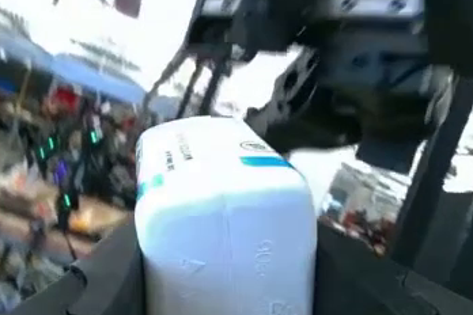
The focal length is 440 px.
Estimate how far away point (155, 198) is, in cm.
8.4
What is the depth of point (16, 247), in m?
1.558
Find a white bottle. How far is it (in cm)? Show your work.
Position in the image: (223, 211)
Opposite edges: (145, 261), (315, 241)
Apparent span = √((315 − 145)² + (261 − 241)²) = 171 px
Physical span ≈ 3.4 cm
Distance = focal length × physical span ÷ apparent span = 440 × 3.4 ÷ 171 = 8.7 cm
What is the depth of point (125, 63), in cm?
462.4
